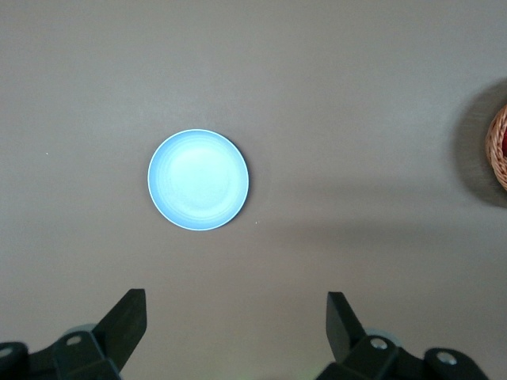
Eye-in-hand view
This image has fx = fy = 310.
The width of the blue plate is 196 mm.
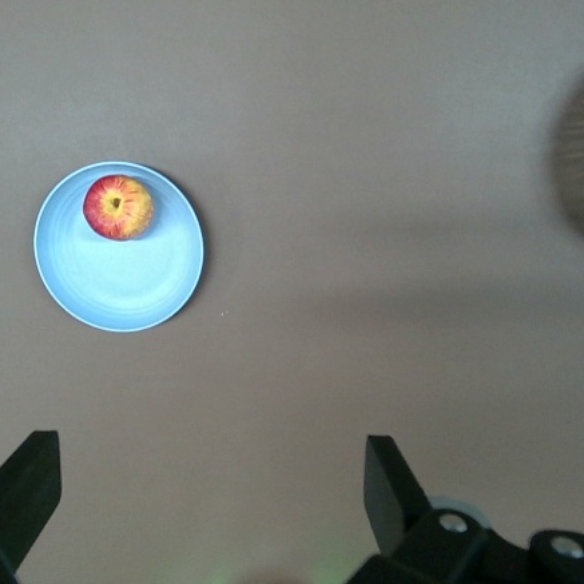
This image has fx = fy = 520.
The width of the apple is 73 mm.
